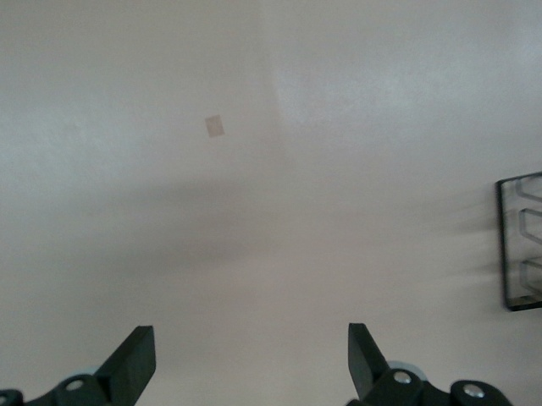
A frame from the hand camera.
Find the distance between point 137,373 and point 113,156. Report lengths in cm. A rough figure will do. 45
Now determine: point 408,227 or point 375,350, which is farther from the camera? point 408,227
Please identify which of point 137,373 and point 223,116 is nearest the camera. point 137,373
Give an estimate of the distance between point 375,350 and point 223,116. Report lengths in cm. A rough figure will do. 43
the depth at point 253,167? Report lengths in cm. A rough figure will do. 51
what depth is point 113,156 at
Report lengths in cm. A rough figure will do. 51
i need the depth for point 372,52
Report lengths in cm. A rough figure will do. 47
